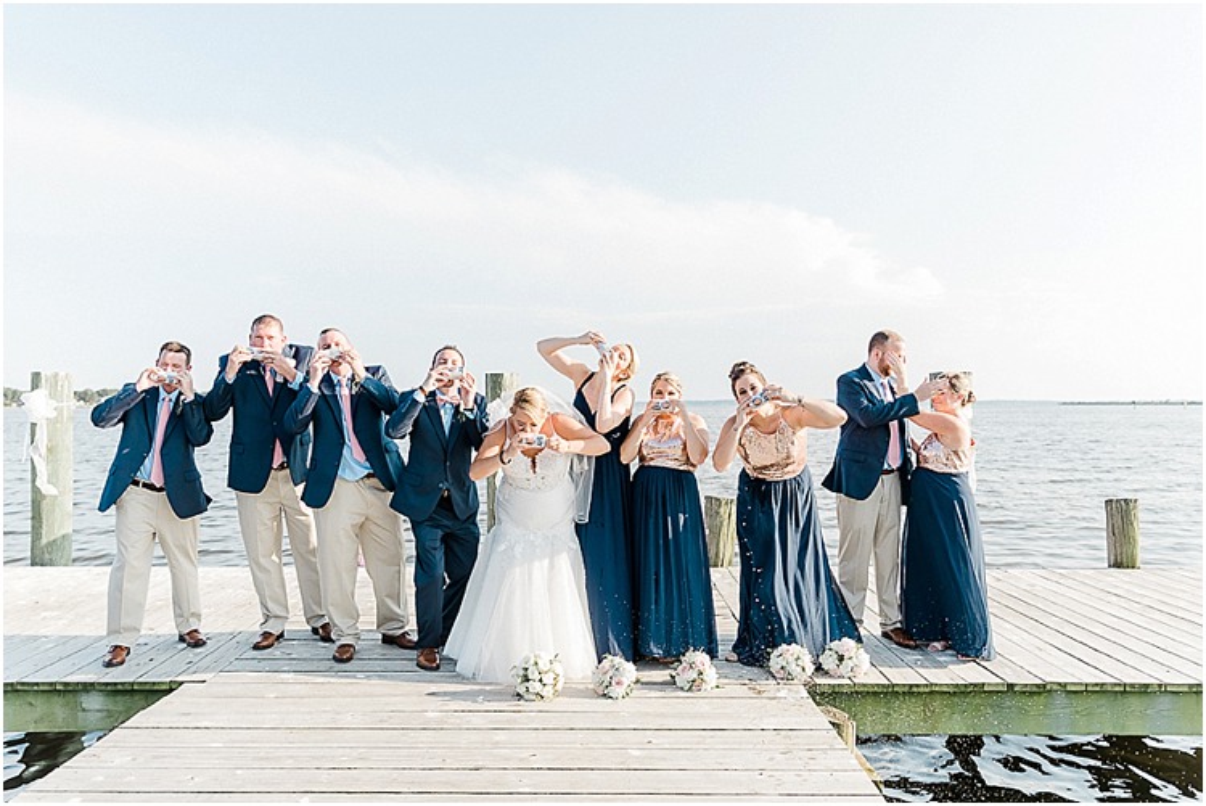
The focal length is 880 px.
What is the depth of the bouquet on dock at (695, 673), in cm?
476.6
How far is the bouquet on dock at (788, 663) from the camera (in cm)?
490.6
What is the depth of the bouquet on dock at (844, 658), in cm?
506.2
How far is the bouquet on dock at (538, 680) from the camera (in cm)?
459.4
